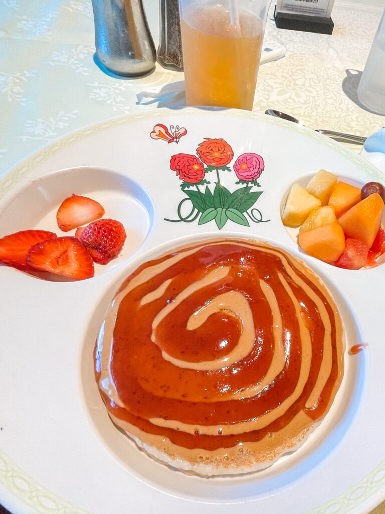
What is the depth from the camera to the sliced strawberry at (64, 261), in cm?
26.0
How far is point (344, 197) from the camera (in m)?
0.28
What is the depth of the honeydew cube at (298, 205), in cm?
28.9
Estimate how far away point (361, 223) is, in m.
0.27
